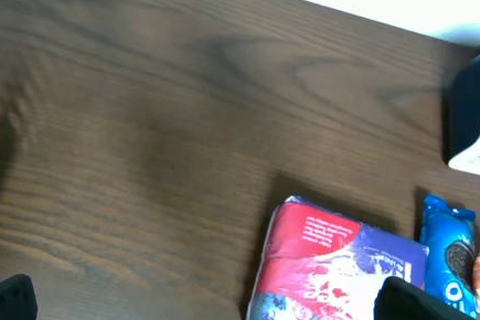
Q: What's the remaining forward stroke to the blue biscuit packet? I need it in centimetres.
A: 20.9
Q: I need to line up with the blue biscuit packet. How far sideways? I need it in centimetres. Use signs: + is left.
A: -23.1
